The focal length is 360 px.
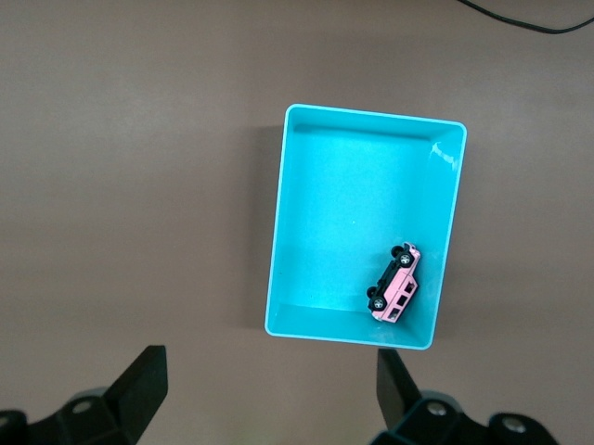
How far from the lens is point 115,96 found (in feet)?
1.84

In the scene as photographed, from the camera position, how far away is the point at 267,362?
0.63 meters

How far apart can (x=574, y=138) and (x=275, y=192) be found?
49.0 cm

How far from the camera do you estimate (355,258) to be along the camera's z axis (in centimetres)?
60.1

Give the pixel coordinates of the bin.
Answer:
(343, 213)

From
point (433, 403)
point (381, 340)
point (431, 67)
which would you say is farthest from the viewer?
point (431, 67)

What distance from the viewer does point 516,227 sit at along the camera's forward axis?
59.2cm

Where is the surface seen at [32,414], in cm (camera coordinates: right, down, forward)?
(-47.9, 34.3, 63.9)

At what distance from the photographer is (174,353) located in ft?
2.05

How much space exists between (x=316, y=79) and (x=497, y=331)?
523mm

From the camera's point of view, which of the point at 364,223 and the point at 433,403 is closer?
the point at 433,403

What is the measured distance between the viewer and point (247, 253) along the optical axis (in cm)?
59.9

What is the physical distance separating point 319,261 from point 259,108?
267mm

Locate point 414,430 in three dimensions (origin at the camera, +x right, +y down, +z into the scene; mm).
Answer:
(31, 55, 95)

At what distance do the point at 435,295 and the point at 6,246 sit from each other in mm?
693

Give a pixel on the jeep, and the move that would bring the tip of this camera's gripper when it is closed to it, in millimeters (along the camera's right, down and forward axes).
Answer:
(394,285), offset (159, 35, 392)

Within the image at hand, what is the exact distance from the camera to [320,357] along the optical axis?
627 millimetres

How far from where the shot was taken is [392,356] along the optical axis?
0.14 m

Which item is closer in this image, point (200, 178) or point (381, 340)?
point (381, 340)
